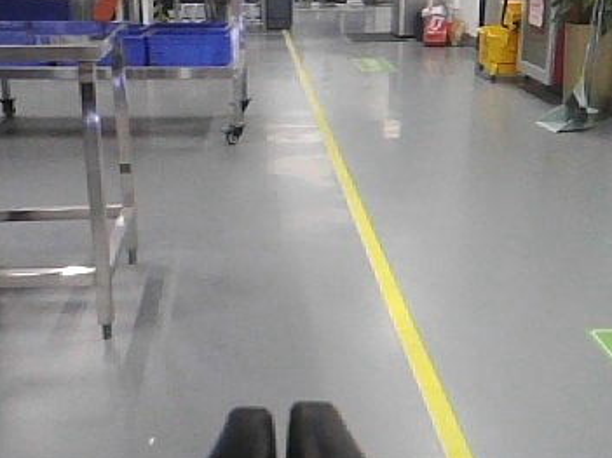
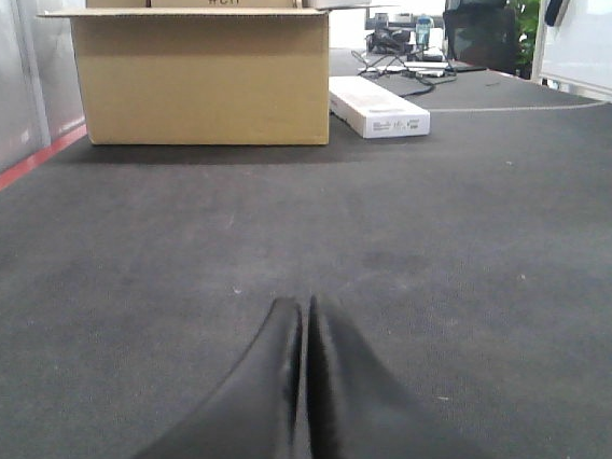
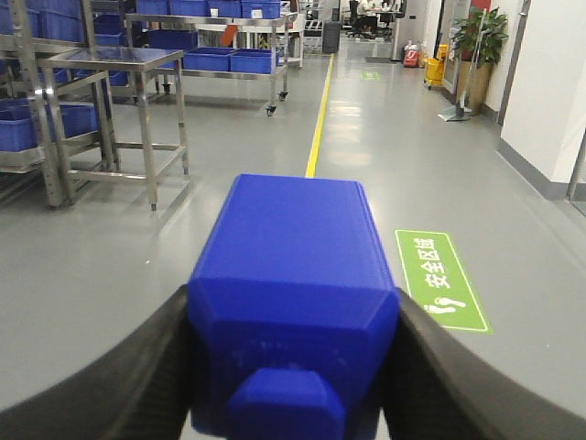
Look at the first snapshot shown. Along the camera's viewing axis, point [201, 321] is 8 ft out.
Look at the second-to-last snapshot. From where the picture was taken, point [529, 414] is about 1 ft away.
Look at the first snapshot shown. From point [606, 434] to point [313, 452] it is 6 ft.
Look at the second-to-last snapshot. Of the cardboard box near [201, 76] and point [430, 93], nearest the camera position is the cardboard box near [201, 76].
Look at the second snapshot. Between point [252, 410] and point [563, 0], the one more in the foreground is point [252, 410].
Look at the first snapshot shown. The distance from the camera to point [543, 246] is 10 ft.
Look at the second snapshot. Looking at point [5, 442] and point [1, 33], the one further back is point [1, 33].
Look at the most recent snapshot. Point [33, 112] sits 7 ft from the camera.
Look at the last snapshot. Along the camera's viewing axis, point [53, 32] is 8 ft out.
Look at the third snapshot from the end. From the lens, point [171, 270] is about 9 ft away.
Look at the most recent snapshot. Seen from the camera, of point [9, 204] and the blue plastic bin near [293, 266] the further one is point [9, 204].
